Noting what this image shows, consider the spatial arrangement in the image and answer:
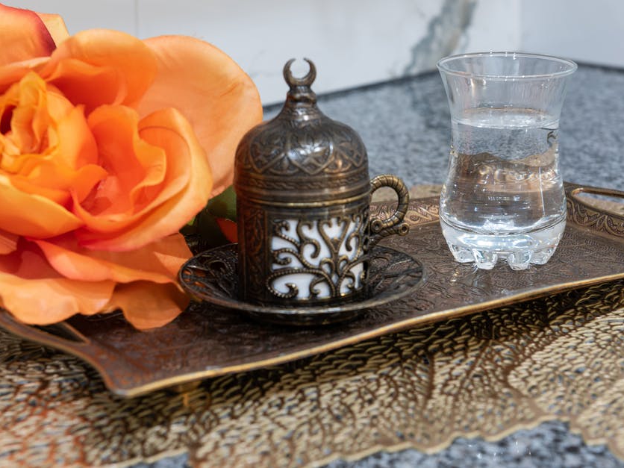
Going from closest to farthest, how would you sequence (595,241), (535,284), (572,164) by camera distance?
(535,284) < (595,241) < (572,164)

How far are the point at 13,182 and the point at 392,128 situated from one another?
31.3 inches

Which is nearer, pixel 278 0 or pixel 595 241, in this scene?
pixel 595 241

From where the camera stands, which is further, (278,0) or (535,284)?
(278,0)

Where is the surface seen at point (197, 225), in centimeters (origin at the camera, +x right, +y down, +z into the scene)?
(-8, -1, 59)

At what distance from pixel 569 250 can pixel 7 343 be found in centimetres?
38

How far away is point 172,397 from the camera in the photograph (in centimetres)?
45

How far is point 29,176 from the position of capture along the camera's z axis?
0.45m

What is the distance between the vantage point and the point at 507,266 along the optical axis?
0.59m

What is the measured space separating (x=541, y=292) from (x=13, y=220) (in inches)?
11.7

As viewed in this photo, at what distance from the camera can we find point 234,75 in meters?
0.53

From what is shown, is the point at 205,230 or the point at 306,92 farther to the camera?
the point at 205,230

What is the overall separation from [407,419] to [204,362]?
0.10m

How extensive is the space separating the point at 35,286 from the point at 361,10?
1.00m

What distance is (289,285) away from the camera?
483 millimetres

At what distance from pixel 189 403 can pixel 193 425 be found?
0.06 feet

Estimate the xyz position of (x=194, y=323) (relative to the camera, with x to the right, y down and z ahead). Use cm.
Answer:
(-6, 5, 49)

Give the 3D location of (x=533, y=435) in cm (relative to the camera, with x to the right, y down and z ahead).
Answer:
(11, 10, 43)

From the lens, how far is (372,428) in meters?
0.43

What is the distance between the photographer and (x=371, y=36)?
1391 millimetres

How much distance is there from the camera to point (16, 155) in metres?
0.45

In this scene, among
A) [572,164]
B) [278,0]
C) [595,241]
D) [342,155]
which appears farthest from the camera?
[278,0]

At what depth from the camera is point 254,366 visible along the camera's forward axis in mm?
420
